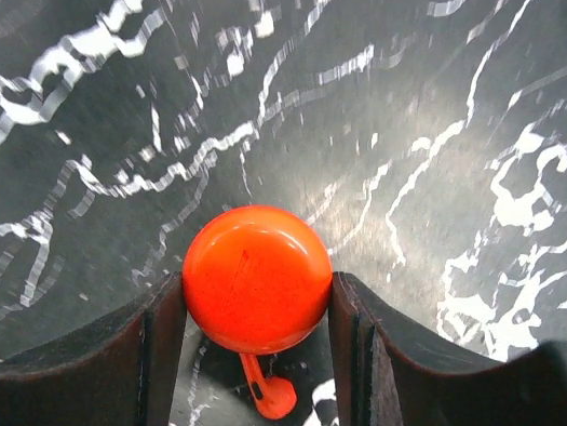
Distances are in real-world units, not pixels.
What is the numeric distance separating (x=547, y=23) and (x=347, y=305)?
16.1 centimetres

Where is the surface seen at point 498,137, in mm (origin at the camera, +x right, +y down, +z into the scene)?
(92, -32, 183)

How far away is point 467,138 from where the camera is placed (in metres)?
0.183

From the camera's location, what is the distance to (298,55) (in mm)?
188

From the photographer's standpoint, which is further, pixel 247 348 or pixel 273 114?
pixel 273 114

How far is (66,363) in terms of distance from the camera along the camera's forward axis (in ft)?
0.217

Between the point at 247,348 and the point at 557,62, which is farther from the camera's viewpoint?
the point at 557,62

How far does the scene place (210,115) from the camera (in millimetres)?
186

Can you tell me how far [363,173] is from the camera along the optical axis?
0.183 meters

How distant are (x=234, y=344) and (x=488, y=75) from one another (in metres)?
0.154

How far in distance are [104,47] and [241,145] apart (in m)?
0.076

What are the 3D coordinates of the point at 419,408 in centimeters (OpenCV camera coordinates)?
(2.0, 2.9, 6.2)

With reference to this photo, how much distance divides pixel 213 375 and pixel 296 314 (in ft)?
0.221

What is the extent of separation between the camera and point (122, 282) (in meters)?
0.181

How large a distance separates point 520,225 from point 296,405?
0.399ft

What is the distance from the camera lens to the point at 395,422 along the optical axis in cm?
7.3

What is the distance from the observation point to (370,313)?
0.331 feet

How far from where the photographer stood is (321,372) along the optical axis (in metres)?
0.176

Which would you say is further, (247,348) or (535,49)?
(535,49)

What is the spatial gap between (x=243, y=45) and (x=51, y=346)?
0.149 meters

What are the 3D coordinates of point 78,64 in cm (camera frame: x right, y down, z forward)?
(-9.1, -6.6, 19.0)
